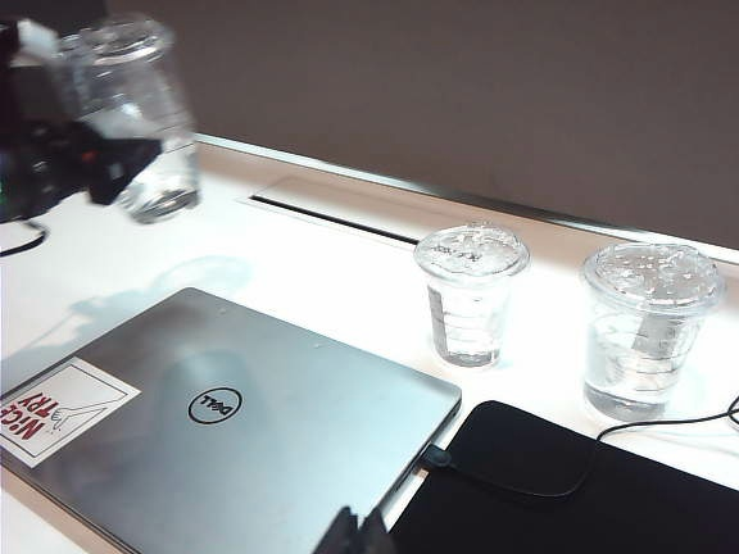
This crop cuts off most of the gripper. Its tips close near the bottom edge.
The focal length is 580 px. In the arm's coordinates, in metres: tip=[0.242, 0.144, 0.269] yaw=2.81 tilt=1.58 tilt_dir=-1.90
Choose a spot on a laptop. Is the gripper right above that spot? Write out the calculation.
Laptop: at (212, 430)
Spot straight below the gripper: below the picture
Gap right in the picture: about -0.149 m
Gap up in the picture: about 0.260 m
Picture right, in the arm's axes = (cos(yaw), sin(yaw)) = (cos(2.81), sin(2.81)) = (-0.946, 0.326)
Picture up, in the arm's axes = (-sin(yaw), cos(yaw)) = (-0.326, -0.946)
Move = gap right * picture right + gap up * picture up = -0.149 * (-0.946, 0.326) + 0.260 * (-0.326, -0.946) = (0.056, -0.295) m
Target = tip + move = (0.242, 0.144) + (0.056, -0.295) = (0.298, -0.151) m
Length of the move = sqrt(0.056^2 + (-0.295)^2) = 0.300 m
Lined up (within 0.02 m)? 0.300 >= 0.02, so no
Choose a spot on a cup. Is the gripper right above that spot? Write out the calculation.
Cup: at (468, 262)
Spot straight below the gripper: below the picture
Gap right in the picture: about 0.043 m
Gap up in the picture: about 0.357 m
Picture right, in the arm's axes = (cos(yaw), sin(yaw)) = (cos(2.81), sin(2.81)) = (-0.946, 0.326)
Picture up, in the arm's axes = (-sin(yaw), cos(yaw)) = (-0.326, -0.946)
Move = gap right * picture right + gap up * picture up = 0.043 * (-0.946, 0.326) + 0.357 * (-0.326, -0.946) = (-0.157, -0.324) m
Target = tip + move = (0.242, 0.144) + (-0.157, -0.324) = (0.085, -0.180) m
Length of the move = sqrt((-0.157)^2 + (-0.324)^2) = 0.360 m
Lined up (within 0.02 m)? 0.360 >= 0.02, so no
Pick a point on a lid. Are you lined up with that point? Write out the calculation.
Lid: at (662, 278)
Spot straight below the gripper: below the picture
Gap right in the picture: about 0.177 m
Gap up in the picture: about 0.307 m
Picture right, in the arm's axes = (cos(yaw), sin(yaw)) = (cos(2.81), sin(2.81)) = (-0.946, 0.326)
Picture up, in the arm's axes = (-sin(yaw), cos(yaw)) = (-0.326, -0.946)
Move = gap right * picture right + gap up * picture up = 0.177 * (-0.946, 0.326) + 0.307 * (-0.326, -0.946) = (-0.268, -0.233) m
Target = tip + move = (0.242, 0.144) + (-0.268, -0.233) = (-0.026, -0.089) m
Length of the move = sqrt((-0.268)^2 + (-0.233)^2) = 0.355 m
Lined up (within 0.02 m)? 0.355 >= 0.02, so no
